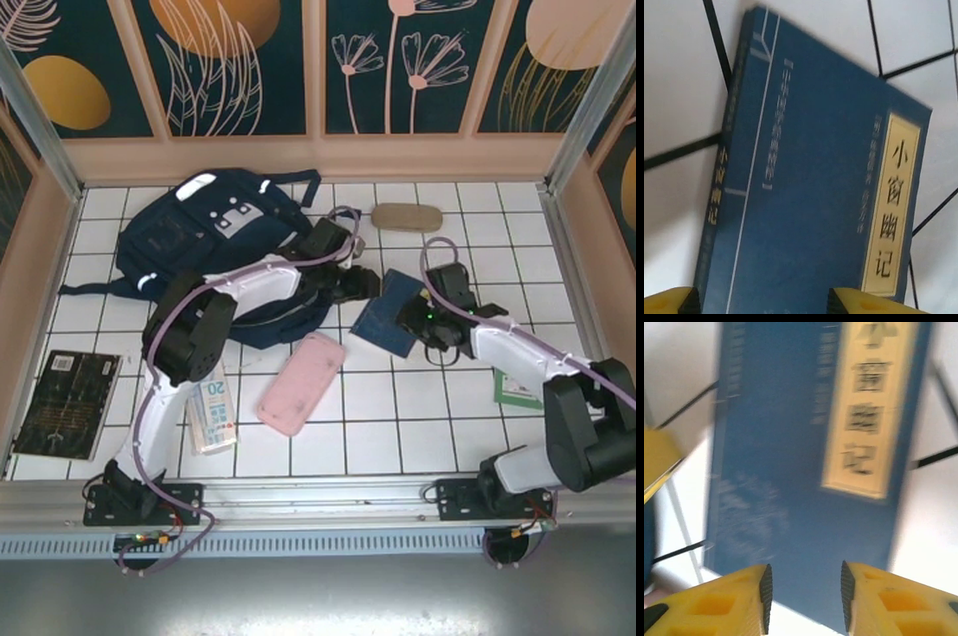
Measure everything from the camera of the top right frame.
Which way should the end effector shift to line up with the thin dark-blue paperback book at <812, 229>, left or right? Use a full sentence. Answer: The thin dark-blue paperback book at <812, 229> is positioned to the gripper's right.
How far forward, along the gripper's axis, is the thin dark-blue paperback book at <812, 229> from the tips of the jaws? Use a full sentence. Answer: In the pointing direction, the distance still to close between the jaws and the thin dark-blue paperback book at <812, 229> is 4.8 centimeters.
